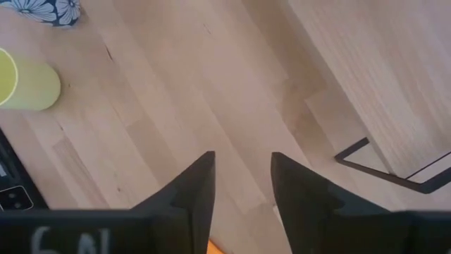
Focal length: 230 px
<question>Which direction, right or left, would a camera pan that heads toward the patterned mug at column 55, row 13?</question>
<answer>left</answer>
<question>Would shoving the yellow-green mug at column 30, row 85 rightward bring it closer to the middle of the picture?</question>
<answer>yes</answer>
